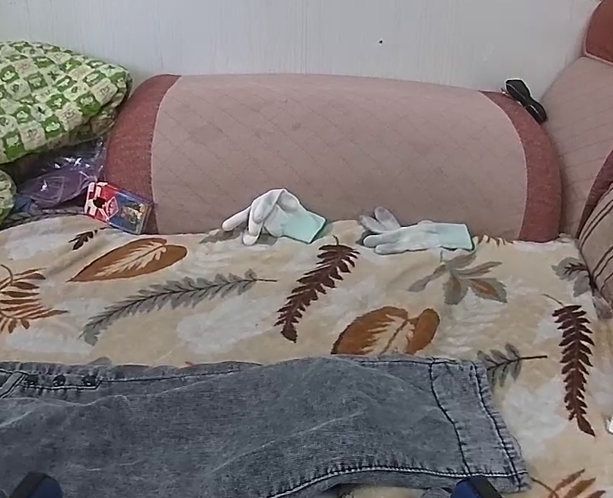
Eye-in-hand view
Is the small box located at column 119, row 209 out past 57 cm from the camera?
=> yep
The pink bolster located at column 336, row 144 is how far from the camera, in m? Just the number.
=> 0.738
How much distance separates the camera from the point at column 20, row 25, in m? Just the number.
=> 0.824
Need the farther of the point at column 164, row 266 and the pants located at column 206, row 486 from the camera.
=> point at column 164, row 266
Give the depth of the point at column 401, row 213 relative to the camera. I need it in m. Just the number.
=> 0.752
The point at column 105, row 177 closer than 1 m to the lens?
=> yep
